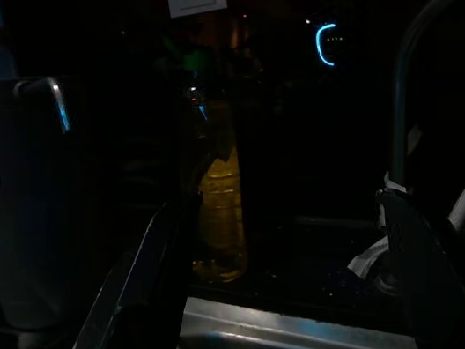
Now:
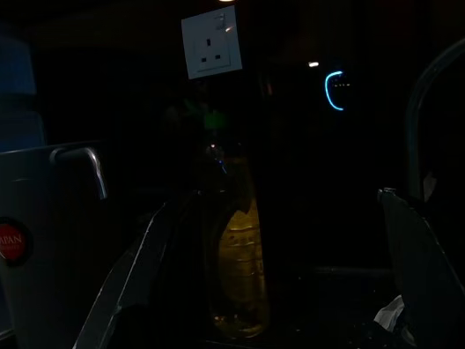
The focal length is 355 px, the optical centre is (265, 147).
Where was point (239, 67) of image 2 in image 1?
[224, 6]
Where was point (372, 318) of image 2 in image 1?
[345, 265]
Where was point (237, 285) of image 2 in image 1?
[215, 231]
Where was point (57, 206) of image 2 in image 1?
[26, 144]
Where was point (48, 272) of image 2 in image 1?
[18, 211]
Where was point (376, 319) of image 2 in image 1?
[349, 266]
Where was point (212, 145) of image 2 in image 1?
[193, 88]
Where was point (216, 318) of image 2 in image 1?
[193, 263]
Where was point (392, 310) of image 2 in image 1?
[366, 258]
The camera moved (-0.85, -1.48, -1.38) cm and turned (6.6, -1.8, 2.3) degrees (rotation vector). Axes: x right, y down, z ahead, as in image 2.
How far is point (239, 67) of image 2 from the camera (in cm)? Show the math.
Same point in image 1: (224, 6)
Lens distortion: small
Corrected for the turn = (224, 6) rotated by (-6.6, 1.8, -2.3) degrees = (232, 53)
Disparity in y = 53 - 67 = -14 px
Pixels from centre = 53 - 147 = -94 px
Depth = (focal length * move down - pixels from centre * move ahead) / disparity = (355 * (-1.48) - (-94) * (-1.38)) / (-14) = (-525.4 - 129.72) / (-14) = -655.12 / (-14) = 46.8 cm
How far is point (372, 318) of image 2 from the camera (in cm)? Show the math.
Same point in image 1: (345, 265)
Lens distortion: small
Corrected for the turn = (345, 265) rotated by (-6.6, 1.8, -2.3) degrees = (367, 310)
Disparity in y = 310 - 318 = -8 px, too small to triangulate
Depth by eye ≈ 42.3 cm
